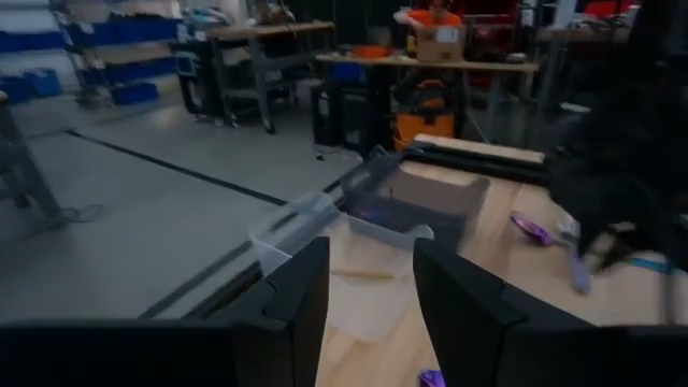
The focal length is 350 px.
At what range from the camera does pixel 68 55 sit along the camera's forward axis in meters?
4.830

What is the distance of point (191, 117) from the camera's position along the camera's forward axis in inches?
171.35

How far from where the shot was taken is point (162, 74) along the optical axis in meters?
5.296

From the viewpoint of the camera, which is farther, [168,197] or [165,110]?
[165,110]

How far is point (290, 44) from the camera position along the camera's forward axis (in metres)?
3.924

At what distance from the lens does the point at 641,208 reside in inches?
10.80

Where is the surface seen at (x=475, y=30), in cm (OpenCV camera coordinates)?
(94.2, -121.0, 251.7)

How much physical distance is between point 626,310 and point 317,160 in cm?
271.0

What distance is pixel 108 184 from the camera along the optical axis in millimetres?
2738

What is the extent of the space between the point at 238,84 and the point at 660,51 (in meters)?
4.153

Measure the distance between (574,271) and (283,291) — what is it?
0.504 metres

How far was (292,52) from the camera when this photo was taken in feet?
12.977

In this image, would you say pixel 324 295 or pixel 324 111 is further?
pixel 324 111

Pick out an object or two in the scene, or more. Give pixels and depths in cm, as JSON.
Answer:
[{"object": "person", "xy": [425, 23], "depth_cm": 254.2}]

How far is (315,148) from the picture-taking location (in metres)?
3.271

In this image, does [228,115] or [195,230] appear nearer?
[195,230]

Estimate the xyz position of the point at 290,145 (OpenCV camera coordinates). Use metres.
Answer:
(-0.534, -0.492, 3.353)

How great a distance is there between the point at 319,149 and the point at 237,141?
0.923 m
